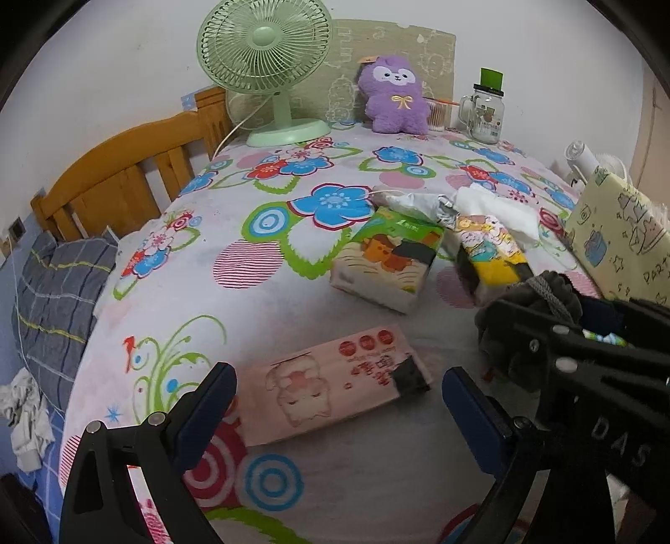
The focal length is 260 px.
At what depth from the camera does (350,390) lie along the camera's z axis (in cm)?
11.1

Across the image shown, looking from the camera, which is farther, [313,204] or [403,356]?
[313,204]

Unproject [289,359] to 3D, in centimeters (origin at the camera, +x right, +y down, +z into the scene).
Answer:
(-2.4, 3.3, 12.3)

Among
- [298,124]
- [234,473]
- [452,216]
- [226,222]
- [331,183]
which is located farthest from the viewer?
[298,124]

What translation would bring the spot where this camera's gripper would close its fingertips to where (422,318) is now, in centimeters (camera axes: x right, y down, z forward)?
(5.0, -2.0, 1.6)

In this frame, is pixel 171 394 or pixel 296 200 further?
pixel 296 200

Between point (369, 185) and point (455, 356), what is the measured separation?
0.206m

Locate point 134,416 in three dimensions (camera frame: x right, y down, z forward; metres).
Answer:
(-0.121, 0.074, 0.104)

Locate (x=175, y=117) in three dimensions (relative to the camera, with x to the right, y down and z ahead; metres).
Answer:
(-0.393, -0.423, 0.422)

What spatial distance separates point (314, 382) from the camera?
11.4 cm

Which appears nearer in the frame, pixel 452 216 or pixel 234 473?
pixel 234 473

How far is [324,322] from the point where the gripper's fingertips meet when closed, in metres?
0.026

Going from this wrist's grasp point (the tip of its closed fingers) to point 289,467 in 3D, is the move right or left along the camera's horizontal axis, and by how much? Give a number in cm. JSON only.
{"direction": "left", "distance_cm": 2.1}

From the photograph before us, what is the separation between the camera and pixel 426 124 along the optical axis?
1.420 feet

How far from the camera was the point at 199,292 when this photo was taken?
16.8 centimetres

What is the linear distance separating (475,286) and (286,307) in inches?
4.77

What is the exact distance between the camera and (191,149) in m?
0.516

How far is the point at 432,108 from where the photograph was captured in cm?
44.1

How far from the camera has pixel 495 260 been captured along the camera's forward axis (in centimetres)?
14.1

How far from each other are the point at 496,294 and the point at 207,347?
0.587 feet

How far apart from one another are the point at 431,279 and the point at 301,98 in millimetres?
566

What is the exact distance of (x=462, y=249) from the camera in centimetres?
16.1

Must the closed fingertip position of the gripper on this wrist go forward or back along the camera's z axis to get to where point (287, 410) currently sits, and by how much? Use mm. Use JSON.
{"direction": "back", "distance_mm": 25}

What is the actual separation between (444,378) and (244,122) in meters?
0.666

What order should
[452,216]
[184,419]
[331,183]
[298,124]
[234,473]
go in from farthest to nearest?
1. [298,124]
2. [331,183]
3. [452,216]
4. [234,473]
5. [184,419]

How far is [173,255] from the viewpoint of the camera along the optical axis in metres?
0.201

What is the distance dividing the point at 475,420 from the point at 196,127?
2.289 ft
